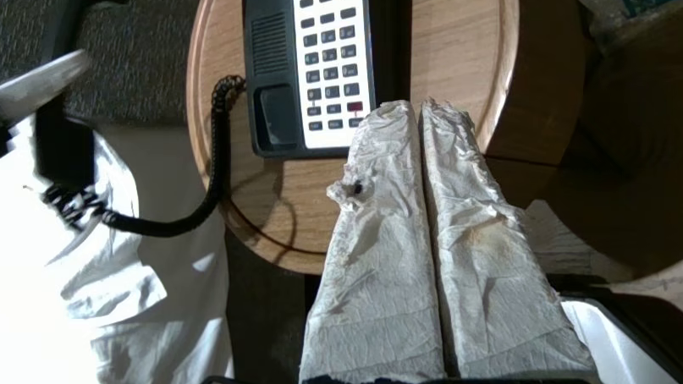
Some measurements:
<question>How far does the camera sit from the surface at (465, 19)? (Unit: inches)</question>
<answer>15.2in</answer>
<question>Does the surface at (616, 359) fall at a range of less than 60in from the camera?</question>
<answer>yep</answer>
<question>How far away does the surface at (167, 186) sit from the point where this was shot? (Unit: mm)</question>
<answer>928mm</answer>
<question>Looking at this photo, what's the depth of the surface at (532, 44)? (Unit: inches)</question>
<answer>14.8in</answer>
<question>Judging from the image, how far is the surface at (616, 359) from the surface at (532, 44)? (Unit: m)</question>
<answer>0.453m</answer>
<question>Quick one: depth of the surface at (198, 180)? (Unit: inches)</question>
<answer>38.2in</answer>
